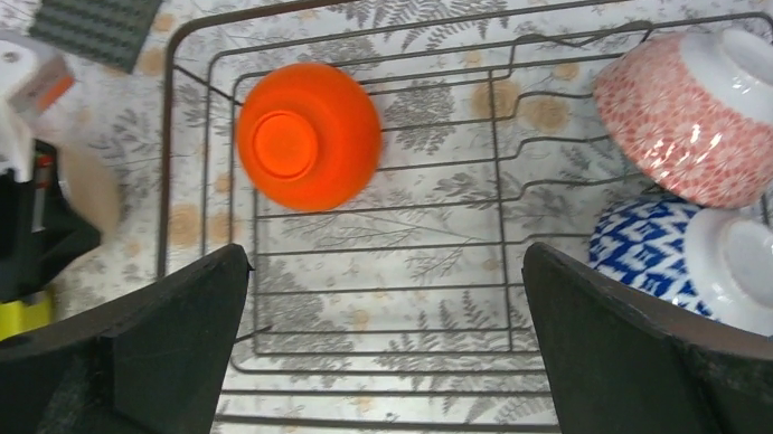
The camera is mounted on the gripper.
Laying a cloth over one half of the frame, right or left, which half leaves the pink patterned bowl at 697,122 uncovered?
Left.

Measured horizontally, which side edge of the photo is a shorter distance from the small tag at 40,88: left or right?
Left.

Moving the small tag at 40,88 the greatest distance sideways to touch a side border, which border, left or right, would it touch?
Right.

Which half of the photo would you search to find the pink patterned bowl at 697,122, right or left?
Right.

